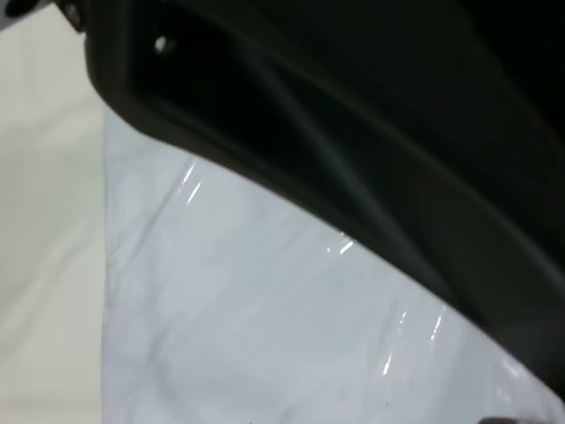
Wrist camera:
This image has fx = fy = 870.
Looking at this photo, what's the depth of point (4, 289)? I'd say 36.5 cm.
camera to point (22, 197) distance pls Its depth is about 38.9 cm.
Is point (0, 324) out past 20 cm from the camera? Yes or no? yes
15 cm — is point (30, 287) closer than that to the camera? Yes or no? no
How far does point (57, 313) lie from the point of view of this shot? Point (57, 313) sits about 33.5 cm away.
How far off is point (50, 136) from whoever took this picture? Its depth is about 39.6 cm.
